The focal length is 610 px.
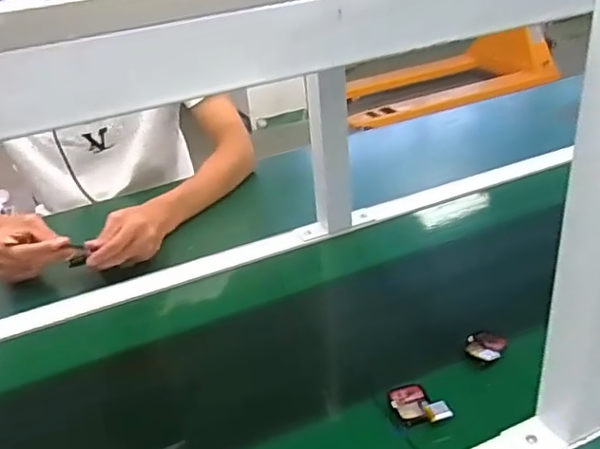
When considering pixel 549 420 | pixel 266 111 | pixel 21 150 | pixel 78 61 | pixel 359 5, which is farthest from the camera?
pixel 266 111

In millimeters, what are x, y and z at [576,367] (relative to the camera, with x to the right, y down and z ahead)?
(222, 116, 502)

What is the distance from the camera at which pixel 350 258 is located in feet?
2.992

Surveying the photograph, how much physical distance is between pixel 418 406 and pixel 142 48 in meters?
0.429

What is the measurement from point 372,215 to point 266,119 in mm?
1990

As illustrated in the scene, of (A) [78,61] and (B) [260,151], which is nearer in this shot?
(A) [78,61]

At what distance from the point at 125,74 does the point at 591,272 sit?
359 millimetres

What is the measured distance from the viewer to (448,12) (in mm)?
354

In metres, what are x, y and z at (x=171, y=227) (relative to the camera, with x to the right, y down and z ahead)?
(-0.189, 0.004, 0.894)

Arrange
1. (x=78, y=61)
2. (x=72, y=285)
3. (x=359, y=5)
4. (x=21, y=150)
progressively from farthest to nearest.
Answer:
1. (x=21, y=150)
2. (x=72, y=285)
3. (x=359, y=5)
4. (x=78, y=61)

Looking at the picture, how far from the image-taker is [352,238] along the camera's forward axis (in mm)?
913

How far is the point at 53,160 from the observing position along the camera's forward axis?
101.0 centimetres

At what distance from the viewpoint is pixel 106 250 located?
799mm

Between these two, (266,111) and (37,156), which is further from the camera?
(266,111)

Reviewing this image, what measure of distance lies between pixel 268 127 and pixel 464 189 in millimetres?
2036

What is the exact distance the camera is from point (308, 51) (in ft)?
1.074

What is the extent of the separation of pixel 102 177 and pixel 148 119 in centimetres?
13.8

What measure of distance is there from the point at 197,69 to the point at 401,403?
0.401m

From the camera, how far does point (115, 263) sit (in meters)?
0.808

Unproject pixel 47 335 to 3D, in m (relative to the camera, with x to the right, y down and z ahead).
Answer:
(-0.318, 0.140, 0.758)

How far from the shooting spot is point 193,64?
1.013ft

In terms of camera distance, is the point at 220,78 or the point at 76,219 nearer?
the point at 220,78

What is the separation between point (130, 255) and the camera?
809 mm
